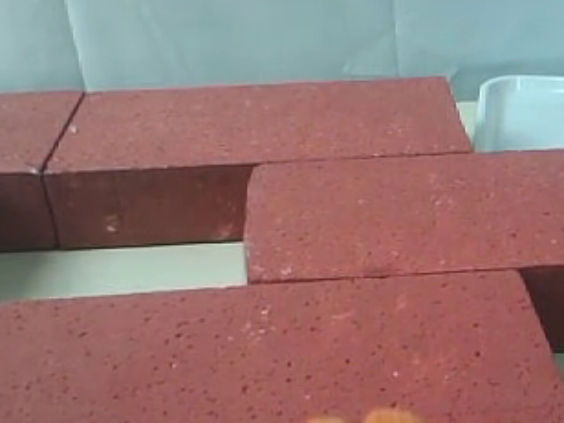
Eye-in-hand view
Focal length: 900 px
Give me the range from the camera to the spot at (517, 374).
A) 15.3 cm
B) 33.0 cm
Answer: B
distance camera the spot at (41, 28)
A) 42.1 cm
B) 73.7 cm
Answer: B
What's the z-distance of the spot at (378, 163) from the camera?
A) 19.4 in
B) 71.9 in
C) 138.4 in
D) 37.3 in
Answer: A
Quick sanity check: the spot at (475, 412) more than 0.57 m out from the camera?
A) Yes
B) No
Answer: B
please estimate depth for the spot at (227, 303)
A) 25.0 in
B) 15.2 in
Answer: B
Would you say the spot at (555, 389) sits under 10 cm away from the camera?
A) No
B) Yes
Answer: A
